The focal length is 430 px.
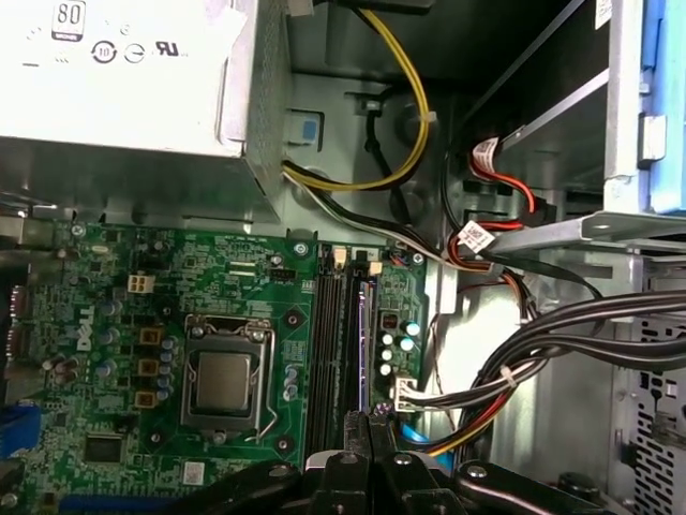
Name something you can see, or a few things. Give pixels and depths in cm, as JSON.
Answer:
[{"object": "green circuit board", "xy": [140, 269], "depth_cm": 25.4}]

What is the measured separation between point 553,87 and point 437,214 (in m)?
0.12

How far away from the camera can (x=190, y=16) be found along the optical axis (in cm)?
12.0

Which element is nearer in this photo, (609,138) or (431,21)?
(609,138)

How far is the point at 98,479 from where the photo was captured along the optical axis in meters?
0.25

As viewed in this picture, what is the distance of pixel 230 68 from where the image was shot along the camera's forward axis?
0.12 meters

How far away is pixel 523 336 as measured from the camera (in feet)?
0.71

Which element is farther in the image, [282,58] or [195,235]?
[195,235]

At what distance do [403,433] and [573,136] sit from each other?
0.18m

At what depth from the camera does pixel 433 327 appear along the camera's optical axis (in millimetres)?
274

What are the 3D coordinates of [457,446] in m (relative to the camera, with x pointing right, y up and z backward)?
(0.059, -0.093, -0.215)

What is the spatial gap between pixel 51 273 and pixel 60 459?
110 millimetres

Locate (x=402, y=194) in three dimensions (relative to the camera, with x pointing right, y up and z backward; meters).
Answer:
(0.040, 0.045, -0.277)

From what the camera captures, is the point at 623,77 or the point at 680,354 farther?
the point at 680,354

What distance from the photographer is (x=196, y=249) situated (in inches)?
10.15

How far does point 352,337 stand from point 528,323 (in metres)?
0.10

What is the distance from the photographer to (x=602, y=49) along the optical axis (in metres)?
0.14

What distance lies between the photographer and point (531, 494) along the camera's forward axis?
0.09 m
